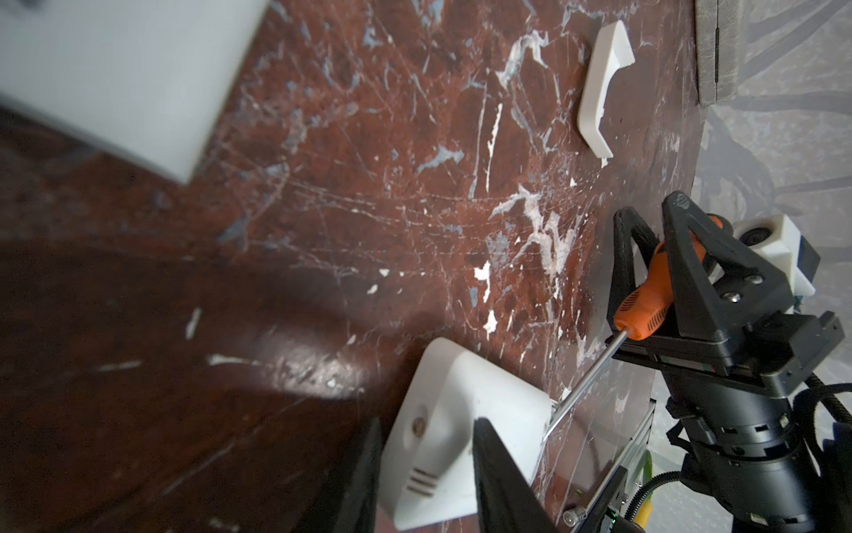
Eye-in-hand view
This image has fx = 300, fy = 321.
Input: Which side of the image centre has room free of the orange-handled screwdriver near 646,300, right or left?
Output: Left
Input: In a 1x2 grid whose cells are indexed by decreasing x, which cell contains the orange-handled screwdriver near 646,300, column 1 or column 0?
Output: Column 0
Input: After exchanging the positions of the face-down white remote near 471,391 and the orange-handled screwdriver near 646,300, would the camera see the orange-handled screwdriver near 646,300 as the more distant of the two?
Output: No
Input: Towing the orange-handled screwdriver near 646,300 and the face-down white remote near 471,391 away from the lens together, is the orange-handled screwdriver near 646,300 the trailing one?
Output: No
